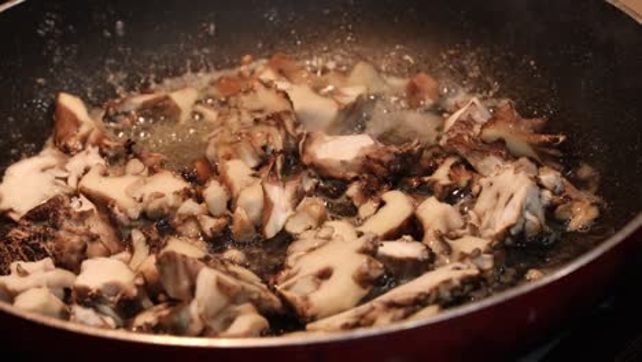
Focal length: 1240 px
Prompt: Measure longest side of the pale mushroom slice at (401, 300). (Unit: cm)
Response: ~6.3 cm

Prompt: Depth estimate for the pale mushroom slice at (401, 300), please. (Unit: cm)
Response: ~42.9 cm

